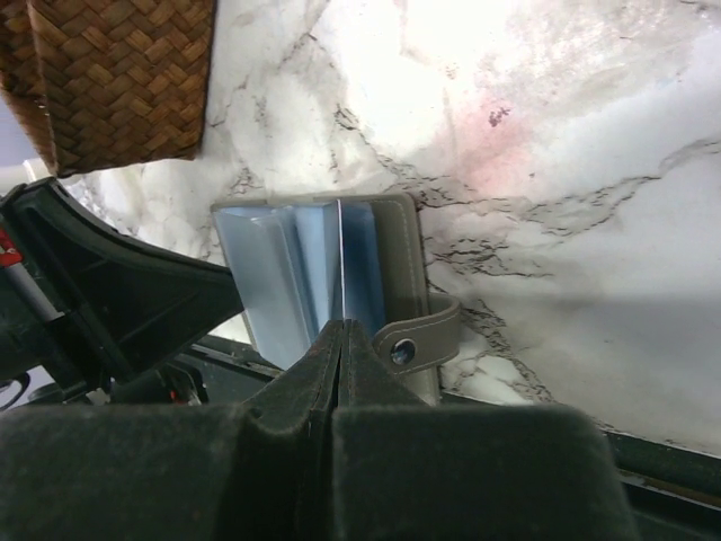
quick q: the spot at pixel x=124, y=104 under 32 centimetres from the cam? Yes.
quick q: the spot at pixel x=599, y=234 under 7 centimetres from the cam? No.
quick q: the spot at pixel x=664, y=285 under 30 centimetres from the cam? Yes.
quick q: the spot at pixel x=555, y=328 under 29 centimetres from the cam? Yes.
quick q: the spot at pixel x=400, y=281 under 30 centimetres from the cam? Yes.
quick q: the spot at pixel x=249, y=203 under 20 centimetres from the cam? No.
